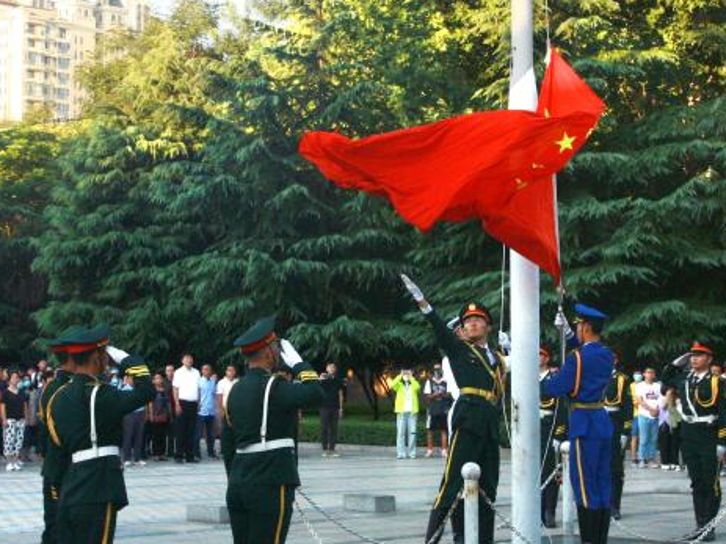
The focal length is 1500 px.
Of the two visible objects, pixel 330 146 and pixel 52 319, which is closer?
pixel 330 146

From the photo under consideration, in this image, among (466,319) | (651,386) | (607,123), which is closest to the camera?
(466,319)

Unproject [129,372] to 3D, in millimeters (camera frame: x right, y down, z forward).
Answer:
(-1378, 591, 8876)

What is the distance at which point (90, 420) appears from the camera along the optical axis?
8.76 m

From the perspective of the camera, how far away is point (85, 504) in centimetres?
868

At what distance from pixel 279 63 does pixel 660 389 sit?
13.5 metres

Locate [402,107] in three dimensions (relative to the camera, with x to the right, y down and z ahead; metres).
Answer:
(0.94, -3.94, 35.68)

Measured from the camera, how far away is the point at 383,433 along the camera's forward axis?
34372 millimetres

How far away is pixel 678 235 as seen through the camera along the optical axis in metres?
32.7

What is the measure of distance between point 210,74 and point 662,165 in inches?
469

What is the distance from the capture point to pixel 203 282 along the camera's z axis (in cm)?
3575

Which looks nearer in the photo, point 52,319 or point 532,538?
point 532,538

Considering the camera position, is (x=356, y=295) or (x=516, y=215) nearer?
(x=516, y=215)

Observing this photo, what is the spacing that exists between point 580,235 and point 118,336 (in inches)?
488

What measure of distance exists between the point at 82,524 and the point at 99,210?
31518 millimetres

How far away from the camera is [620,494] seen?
16702 millimetres

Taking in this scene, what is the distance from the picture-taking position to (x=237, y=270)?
35.5 m

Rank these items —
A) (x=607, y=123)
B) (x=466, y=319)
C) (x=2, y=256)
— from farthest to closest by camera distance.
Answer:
(x=2, y=256), (x=607, y=123), (x=466, y=319)

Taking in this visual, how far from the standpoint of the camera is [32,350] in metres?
43.6

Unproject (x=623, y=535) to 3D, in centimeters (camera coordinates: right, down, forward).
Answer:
(264, 267, 1523)

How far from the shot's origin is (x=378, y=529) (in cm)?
1617

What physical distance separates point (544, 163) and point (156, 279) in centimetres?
2641

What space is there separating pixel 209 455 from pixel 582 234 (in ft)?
30.8
